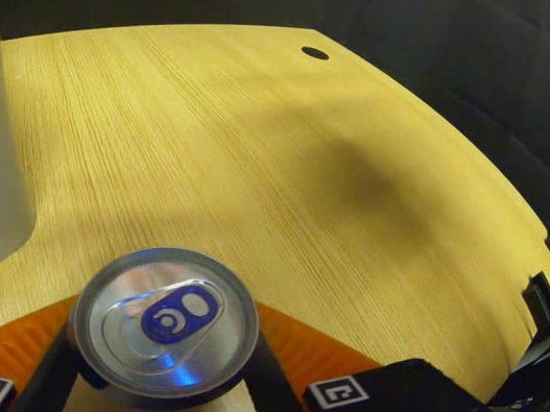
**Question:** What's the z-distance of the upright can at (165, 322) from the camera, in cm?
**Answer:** approximately 10.5 cm

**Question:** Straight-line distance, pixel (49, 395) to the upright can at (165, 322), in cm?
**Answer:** approximately 5.0 cm

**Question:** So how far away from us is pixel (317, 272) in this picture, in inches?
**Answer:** approximately 10.3 in

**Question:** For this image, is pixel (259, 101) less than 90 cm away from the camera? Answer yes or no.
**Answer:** yes

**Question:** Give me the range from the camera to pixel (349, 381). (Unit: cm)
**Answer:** approximately 8.5 cm

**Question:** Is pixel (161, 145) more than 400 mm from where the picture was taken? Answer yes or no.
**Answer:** no

